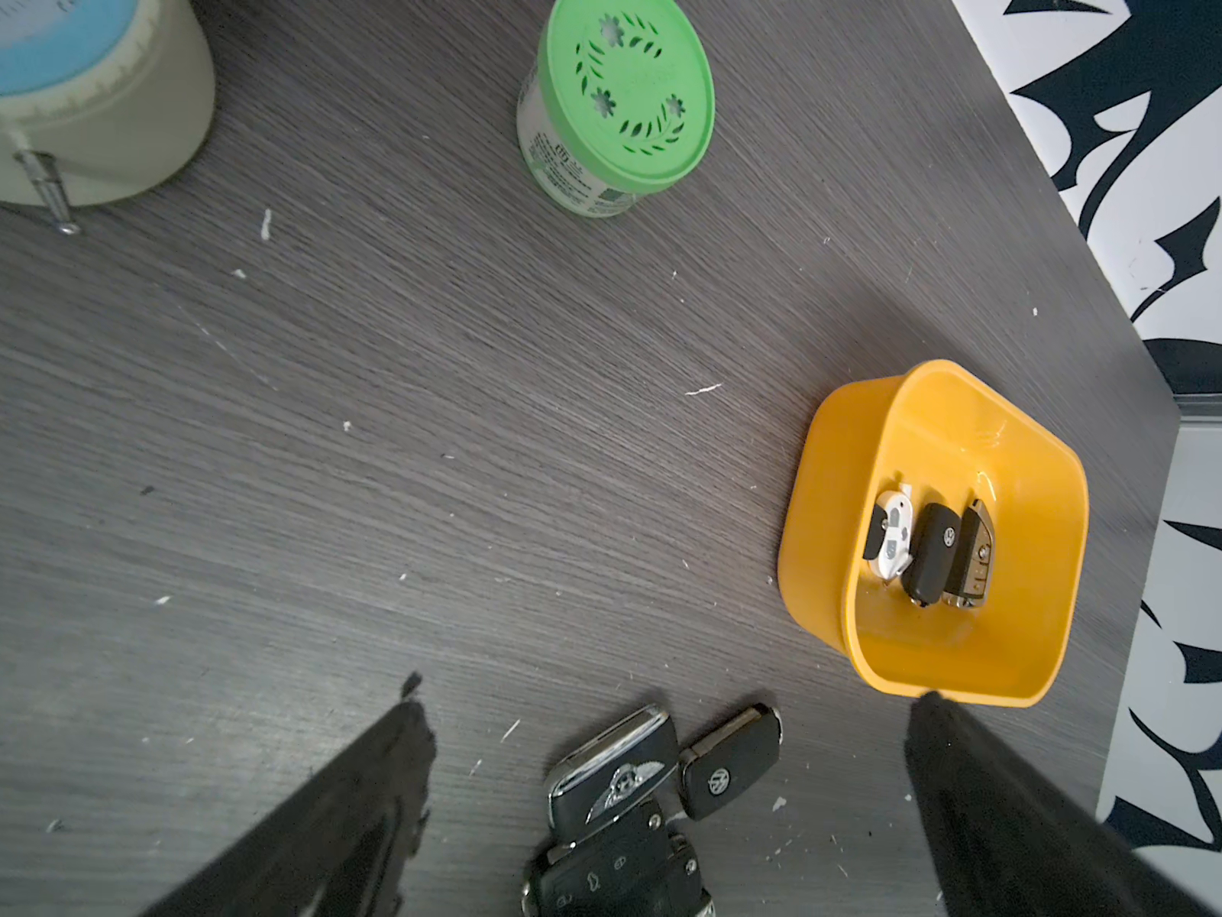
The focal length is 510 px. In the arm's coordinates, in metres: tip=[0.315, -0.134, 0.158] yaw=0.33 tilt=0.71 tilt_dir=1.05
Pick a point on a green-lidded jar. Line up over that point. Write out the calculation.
Green-lidded jar: at (614, 116)
Going straight down, the gripper lands at: (481, 565)
Offset right in the image ≈ 0.036 m
Offset up in the image ≈ 0.157 m
Image right, in the arm's axes = (cos(yaw), sin(yaw)) = (cos(0.33), sin(0.33)) = (0.946, 0.324)
Image up, in the arm's axes = (-sin(yaw), cos(yaw)) = (-0.324, 0.946)
Move = offset right × image right + offset up × image up = 0.036 × (0.946, 0.324) + 0.157 × (-0.324, 0.946) = (-0.017, 0.160) m
Target = tip + move = (0.315, -0.134) + (-0.017, 0.160) = (0.298, 0.026) m
Length of the move = √((-0.017)² + 0.160²) = 0.161 m
Lined up already (within 0.02 m)? 0.161 ≥ 0.02, so no
